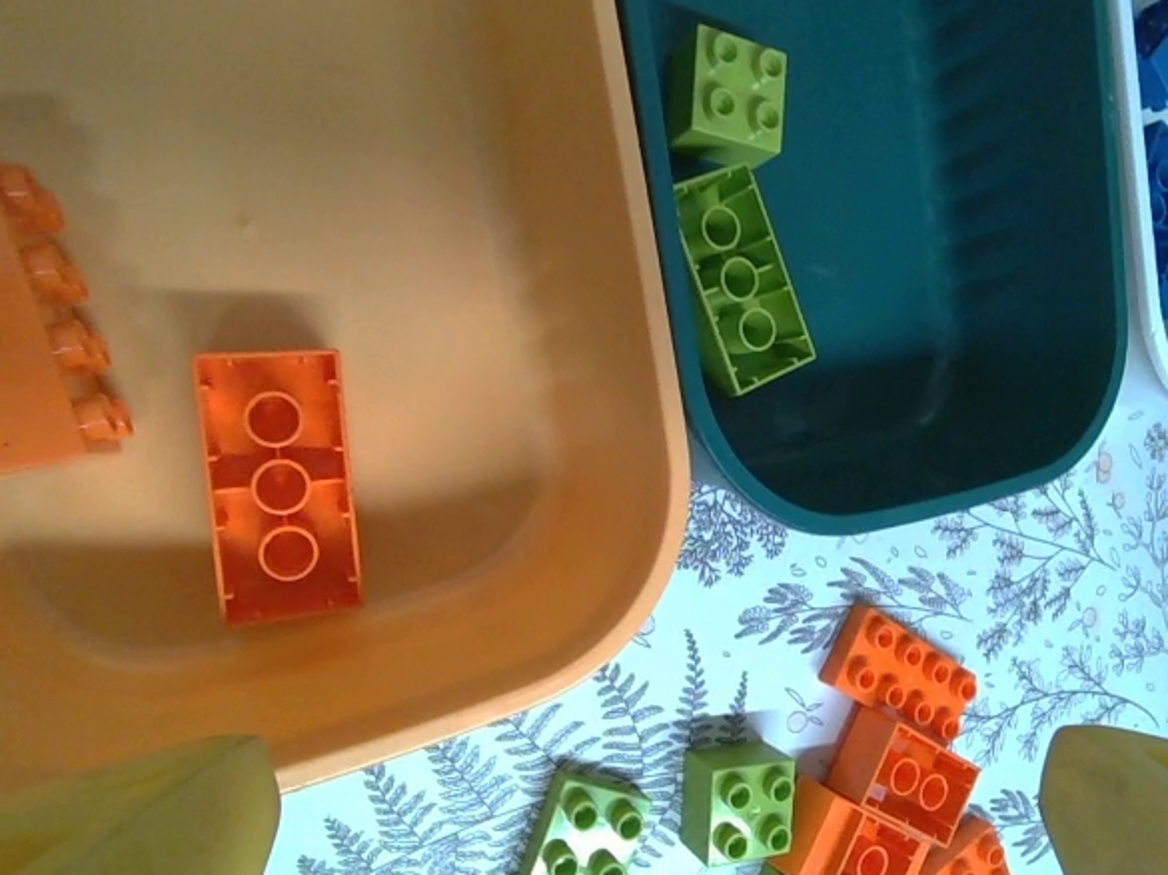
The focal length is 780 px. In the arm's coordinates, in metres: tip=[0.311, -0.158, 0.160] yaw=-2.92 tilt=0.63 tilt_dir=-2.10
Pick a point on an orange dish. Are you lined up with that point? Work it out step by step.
Orange dish: at (402, 200)
Going straight down, the gripper lands at: (443, 609)
Offset right in the image: about -0.009 m
Offset up in the image: about 0.112 m
Image right, in the arm's axes = (cos(yaw), sin(yaw)) = (cos(-2.92), sin(-2.92)) = (-0.976, -0.220)
Image up, in the arm's axes = (-sin(yaw), cos(yaw)) = (0.220, -0.976)
Move = offset right * image right + offset up * image up = -0.009 * (-0.976, -0.220) + 0.112 * (0.220, -0.976) = (0.033, -0.107) m
Goal = tip + move = (0.311, -0.158) + (0.033, -0.107) = (0.344, -0.265) m
Length of the move = sqrt(0.033^2 + (-0.107)^2) = 0.112 m
Lined up (within 0.02 m)? 0.112 >= 0.02, so no
